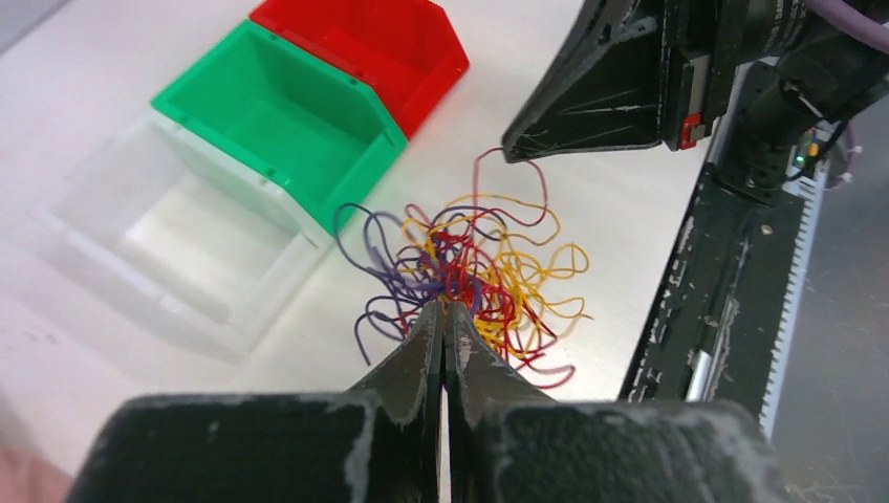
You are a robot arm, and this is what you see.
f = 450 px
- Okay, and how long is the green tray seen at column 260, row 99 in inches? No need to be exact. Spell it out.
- Seven inches.
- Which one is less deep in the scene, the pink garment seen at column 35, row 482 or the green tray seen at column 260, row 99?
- The pink garment.
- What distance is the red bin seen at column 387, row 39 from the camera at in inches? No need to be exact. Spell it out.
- Nineteen inches.
